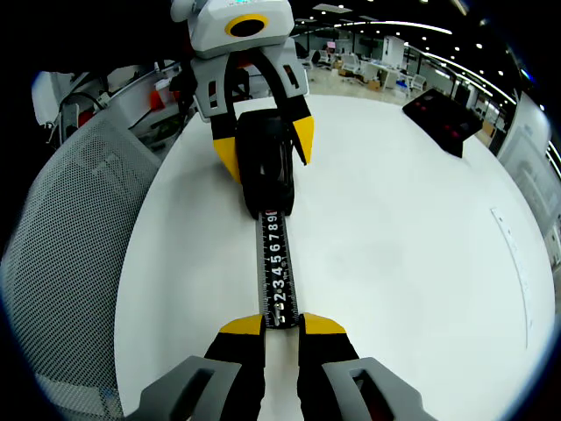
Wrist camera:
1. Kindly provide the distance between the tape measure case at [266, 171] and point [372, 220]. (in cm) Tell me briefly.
That's roughly 11.0 centimetres.
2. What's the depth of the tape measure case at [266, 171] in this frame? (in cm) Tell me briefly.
It's 15.1 centimetres away.
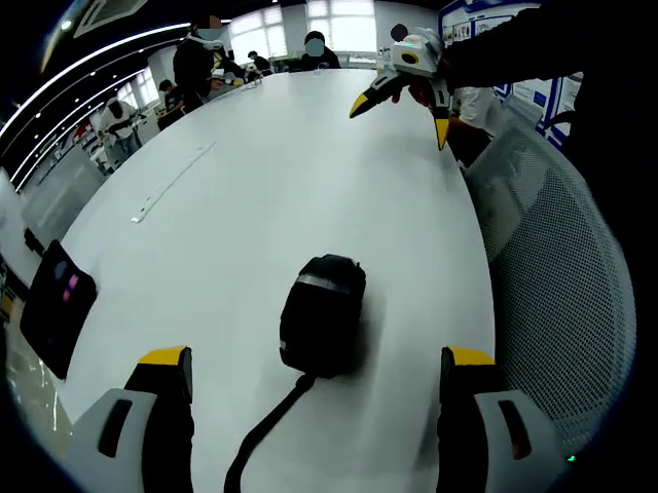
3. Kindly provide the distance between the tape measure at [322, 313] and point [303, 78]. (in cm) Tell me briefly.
That's roughly 144.4 centimetres.
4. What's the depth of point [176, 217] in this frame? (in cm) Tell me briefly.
It's 30.9 centimetres away.
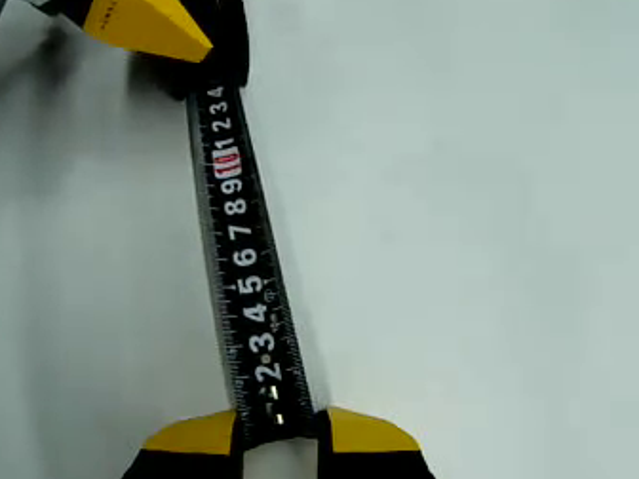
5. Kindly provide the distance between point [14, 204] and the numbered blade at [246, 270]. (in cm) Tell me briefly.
That's roughly 12.9 centimetres.
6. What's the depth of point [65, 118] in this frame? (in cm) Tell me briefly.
It's 16.9 centimetres away.
